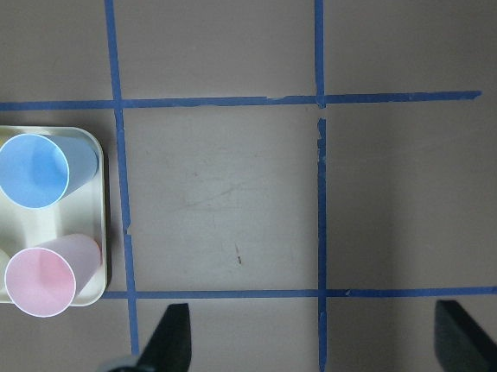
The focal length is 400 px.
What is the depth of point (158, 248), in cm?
50.2
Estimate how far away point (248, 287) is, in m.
0.506
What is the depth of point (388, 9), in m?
0.453
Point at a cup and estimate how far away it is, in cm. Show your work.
Pixel: (45, 276)
Endpoints: (44, 243), (65, 308)
Size in pixels = sqrt((65 - 44)^2 + (308 - 243)^2) = 68 px
Physical size: about 7.4 cm
Depth = focal length * physical size / size in pixels = 400 * 7.4 / 68 = 43.5 cm
